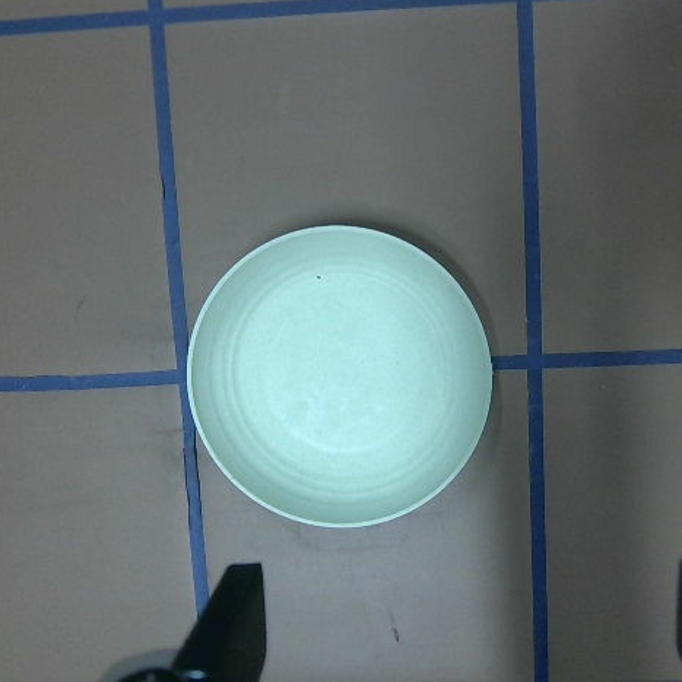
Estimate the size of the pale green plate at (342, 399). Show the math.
Real size ≈ 20.2 cm
Opposite edges: (189, 376), (491, 376)
Size in pixels = 491 − 189 = 302 px
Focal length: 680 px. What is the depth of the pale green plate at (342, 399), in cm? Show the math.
Distance = focal length × real size ÷ size in pixels = 680 × 20.2 ÷ 302 = 45.5 cm
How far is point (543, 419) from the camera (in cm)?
46.8
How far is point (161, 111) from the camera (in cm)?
45.9
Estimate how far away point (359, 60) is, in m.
0.45
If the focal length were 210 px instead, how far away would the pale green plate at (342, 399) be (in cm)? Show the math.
Distance = focal length × real size ÷ size in pixels = 210 × 20.2 ÷ 302 = 14.0 cm
